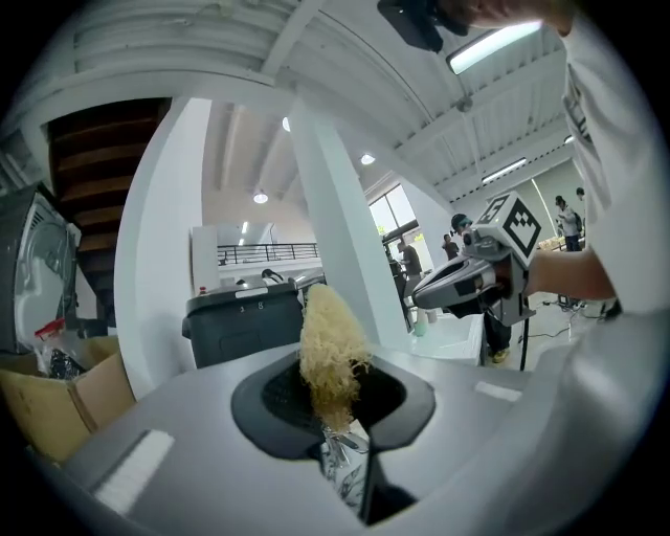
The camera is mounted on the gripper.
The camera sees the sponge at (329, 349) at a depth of 8cm.
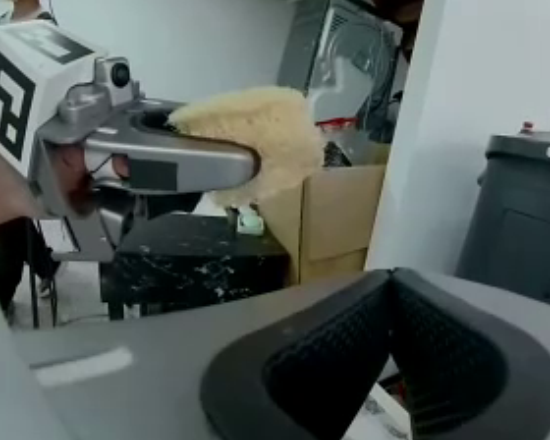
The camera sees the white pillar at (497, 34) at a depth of 64cm.
